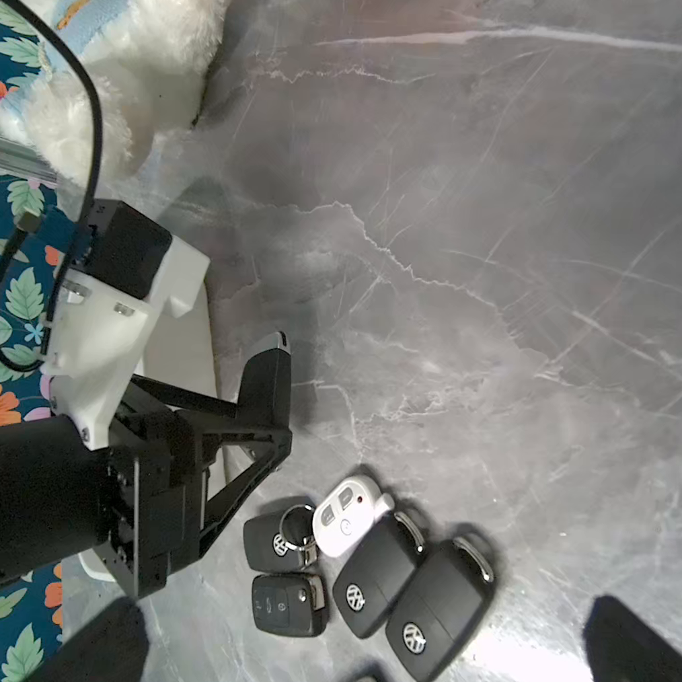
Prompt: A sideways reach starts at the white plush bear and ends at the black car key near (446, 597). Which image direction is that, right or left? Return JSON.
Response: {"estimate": "right"}

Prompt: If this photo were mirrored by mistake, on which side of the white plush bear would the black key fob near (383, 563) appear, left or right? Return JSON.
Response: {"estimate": "left"}

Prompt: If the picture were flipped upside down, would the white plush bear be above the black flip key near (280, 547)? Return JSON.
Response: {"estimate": "no"}

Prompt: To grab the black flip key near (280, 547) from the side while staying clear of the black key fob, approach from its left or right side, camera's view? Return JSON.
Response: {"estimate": "left"}

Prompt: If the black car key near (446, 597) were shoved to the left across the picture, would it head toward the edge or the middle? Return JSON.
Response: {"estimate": "the middle"}

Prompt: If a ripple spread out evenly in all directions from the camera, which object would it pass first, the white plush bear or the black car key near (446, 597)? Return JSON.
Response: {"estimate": "the black car key"}

